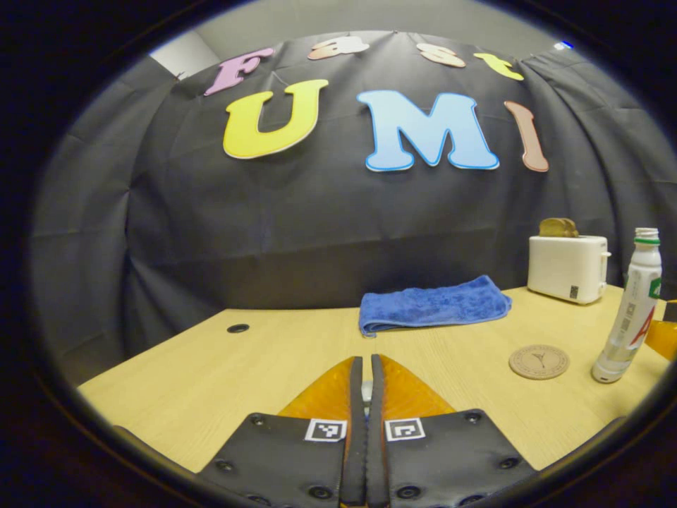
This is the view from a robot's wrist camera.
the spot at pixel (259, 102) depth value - 0.580 m
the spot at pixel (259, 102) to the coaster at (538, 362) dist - 1.029 m
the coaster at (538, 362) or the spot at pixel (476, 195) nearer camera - The coaster at (538, 362)
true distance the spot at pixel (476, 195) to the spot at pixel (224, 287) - 0.799 m
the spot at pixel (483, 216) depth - 0.513 m
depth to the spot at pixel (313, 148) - 0.562 m
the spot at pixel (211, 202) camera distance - 0.589 m
